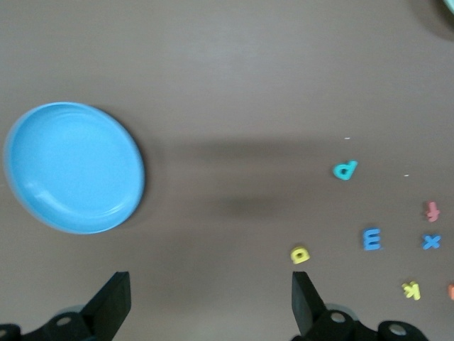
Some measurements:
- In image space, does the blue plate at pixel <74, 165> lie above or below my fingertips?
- The blue plate at pixel <74, 165> appears above the fingertips in the 2D image.
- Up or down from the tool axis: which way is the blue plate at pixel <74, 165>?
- In the end effector's frame, the vertical direction toward the blue plate at pixel <74, 165> is up.
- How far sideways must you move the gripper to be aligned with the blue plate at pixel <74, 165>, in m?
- 0.223 m to the left to line up with the blue plate at pixel <74, 165>.
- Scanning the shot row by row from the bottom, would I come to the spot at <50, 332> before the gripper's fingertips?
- Yes.
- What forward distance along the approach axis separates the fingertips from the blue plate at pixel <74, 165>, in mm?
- Around 252 mm to go.
